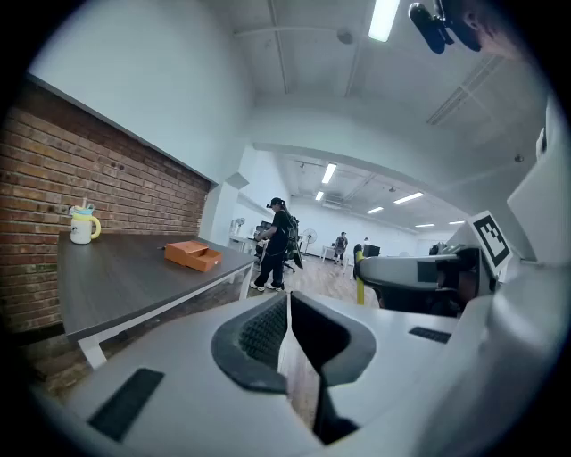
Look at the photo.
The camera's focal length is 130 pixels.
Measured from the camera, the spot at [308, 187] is 5.27 m away.
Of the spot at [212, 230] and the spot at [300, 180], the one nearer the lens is the spot at [212, 230].
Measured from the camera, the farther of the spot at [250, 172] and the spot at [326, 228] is the spot at [326, 228].
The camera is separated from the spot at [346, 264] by 4.77 m.
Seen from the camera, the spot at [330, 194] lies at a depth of 5.25 m.
